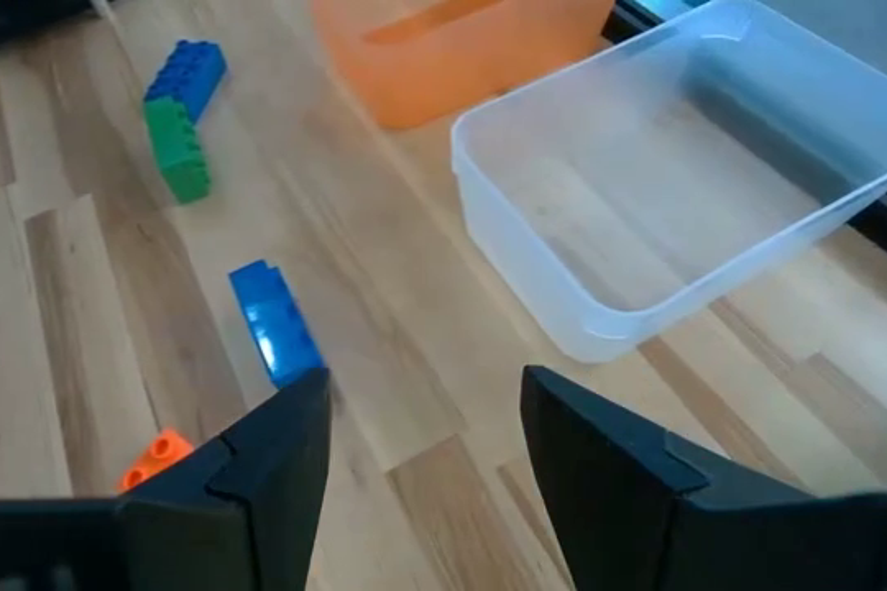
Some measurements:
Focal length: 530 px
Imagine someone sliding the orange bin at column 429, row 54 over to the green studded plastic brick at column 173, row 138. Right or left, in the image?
left

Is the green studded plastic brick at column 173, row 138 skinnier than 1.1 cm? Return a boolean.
false

